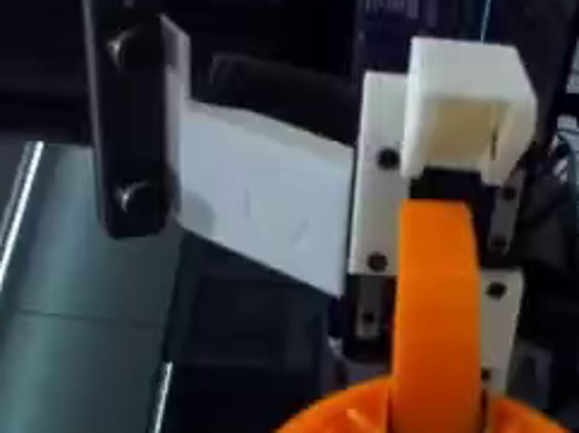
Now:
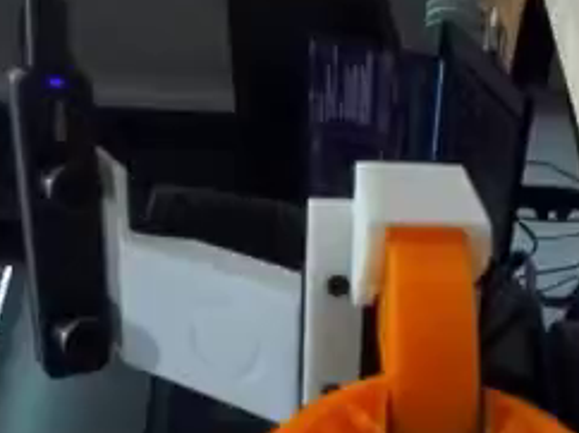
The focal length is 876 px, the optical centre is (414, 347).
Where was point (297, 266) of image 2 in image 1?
[350, 141]
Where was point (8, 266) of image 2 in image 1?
[40, 142]
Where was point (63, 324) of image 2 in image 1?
[124, 186]
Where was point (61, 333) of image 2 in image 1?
[122, 195]
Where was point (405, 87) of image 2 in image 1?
out of view
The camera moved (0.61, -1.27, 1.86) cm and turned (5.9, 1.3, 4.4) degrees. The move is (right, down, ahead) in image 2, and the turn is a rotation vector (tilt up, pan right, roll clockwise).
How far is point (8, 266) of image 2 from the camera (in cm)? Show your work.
In image 1: (40, 142)
Lens distortion: small
Without the rotation = (40, 142) rotated by (-5.9, -1.3, -4.4) degrees = (12, 263)
Shift in x = 12 - 8 = 4 px, too small to triangulate
Depth by eye ≈ 316.4 cm
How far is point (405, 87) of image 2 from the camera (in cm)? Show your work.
In image 1: out of view, so can't triangulate
Depth by eye ≈ 114.4 cm
